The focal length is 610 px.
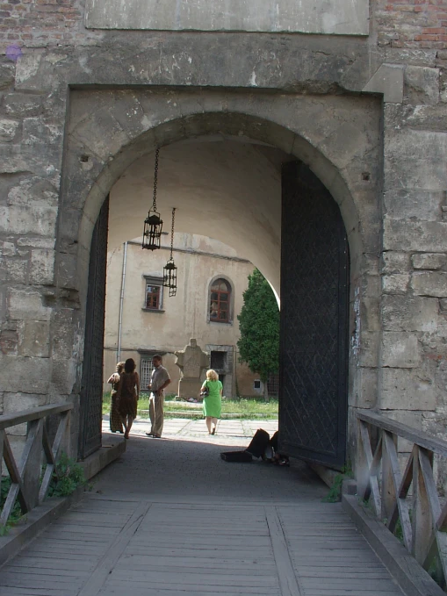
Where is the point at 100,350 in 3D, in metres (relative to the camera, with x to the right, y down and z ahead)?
(-1.19, 0.51, 5.96)

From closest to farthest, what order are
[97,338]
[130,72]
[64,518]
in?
[64,518] < [130,72] < [97,338]

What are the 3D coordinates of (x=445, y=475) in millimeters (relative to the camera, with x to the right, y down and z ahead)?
(1524, 1216, 4221)

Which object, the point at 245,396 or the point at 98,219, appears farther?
the point at 245,396

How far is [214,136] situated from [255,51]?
45.9 inches

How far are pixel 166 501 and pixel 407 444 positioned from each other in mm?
1763

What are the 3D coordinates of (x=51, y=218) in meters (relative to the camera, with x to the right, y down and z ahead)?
(-1.27, -0.59, 4.54)

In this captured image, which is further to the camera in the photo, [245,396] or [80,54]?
[245,396]

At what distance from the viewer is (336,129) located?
15.5 ft

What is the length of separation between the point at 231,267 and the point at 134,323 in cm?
478

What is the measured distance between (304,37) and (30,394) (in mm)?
3383

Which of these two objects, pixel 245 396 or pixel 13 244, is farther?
pixel 245 396

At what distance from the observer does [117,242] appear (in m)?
9.92

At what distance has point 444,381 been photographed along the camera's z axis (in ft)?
14.3

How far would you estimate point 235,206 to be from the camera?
26.5ft

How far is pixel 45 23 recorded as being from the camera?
15.6ft

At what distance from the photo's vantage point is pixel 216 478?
18.6 feet

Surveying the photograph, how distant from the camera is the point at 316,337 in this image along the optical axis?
543 cm

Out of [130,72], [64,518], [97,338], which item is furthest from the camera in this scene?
[97,338]

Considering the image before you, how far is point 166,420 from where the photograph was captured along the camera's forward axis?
1345cm

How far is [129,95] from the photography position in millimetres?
4755

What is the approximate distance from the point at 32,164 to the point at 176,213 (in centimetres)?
463

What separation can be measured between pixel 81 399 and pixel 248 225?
4215 mm
